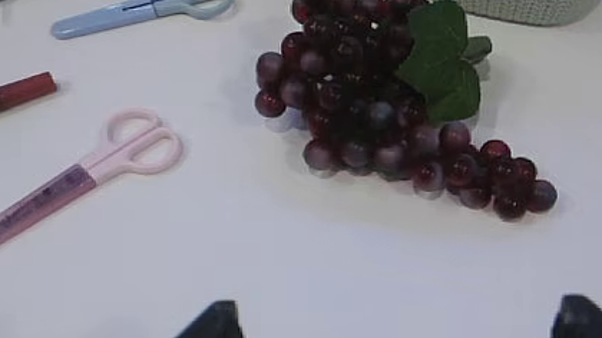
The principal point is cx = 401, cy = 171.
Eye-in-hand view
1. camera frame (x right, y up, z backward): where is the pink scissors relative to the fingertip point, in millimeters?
(-166, 31, -291)
